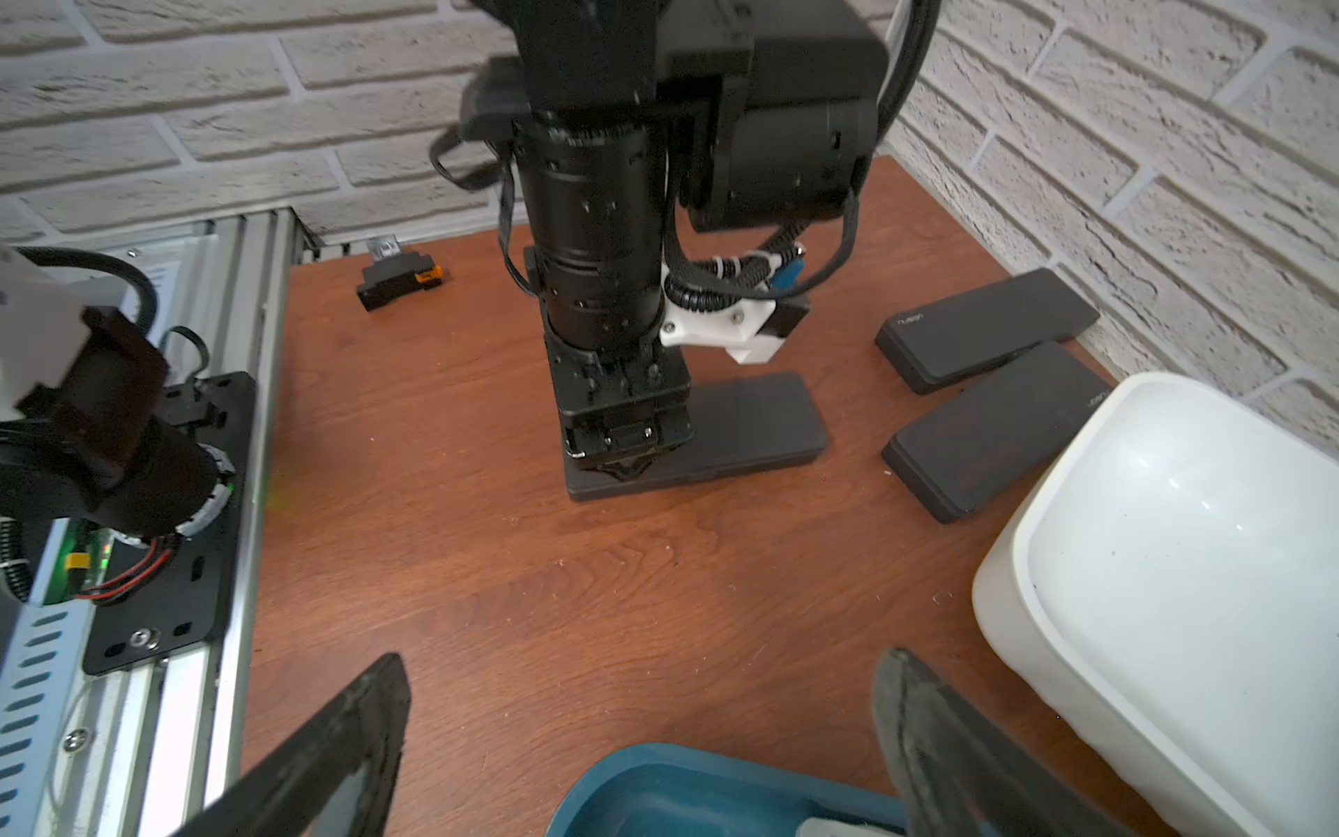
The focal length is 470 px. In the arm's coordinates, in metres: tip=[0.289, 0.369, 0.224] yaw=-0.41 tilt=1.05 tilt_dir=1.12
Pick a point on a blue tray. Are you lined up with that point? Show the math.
Blue tray: at (662, 789)
Going straight down, the gripper lands at: (626, 722)
Error right in the image ~ 0.019 m
Error up in the image ~ -0.029 m
Image right, in the arm's axes = (cos(yaw), sin(yaw)) = (cos(-0.41), sin(-0.41)) = (0.917, -0.399)
Image up, in the arm's axes = (-sin(yaw), cos(yaw)) = (0.399, 0.917)
Move = error right * image right + error up * image up = 0.019 * (0.917, -0.399) + (-0.029) * (0.399, 0.917) = (0.006, -0.034) m
Goal = tip + move = (0.289, 0.369) + (0.006, -0.034) = (0.295, 0.335) m
Length of the move = sqrt(0.006**2 + (-0.034)**2) = 0.035 m
Lined up (within 0.02 m)? 0.035 >= 0.02, so no
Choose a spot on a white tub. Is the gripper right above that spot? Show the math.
White tub: at (1155, 591)
Going straight down, the gripper lands at: (626, 722)
Error right in the image ~ 0.356 m
Error up in the image ~ 0.072 m
Image right, in the arm's axes = (cos(yaw), sin(yaw)) = (cos(-0.41), sin(-0.41)) = (0.917, -0.399)
Image up, in the arm's axes = (-sin(yaw), cos(yaw)) = (0.399, 0.917)
Move = error right * image right + error up * image up = 0.356 * (0.917, -0.399) + 0.072 * (0.399, 0.917) = (0.355, -0.076) m
Goal = tip + move = (0.289, 0.369) + (0.355, -0.076) = (0.644, 0.293) m
Length of the move = sqrt(0.355**2 + (-0.076)**2) = 0.363 m
Lined up (within 0.02 m)? 0.363 >= 0.02, so no
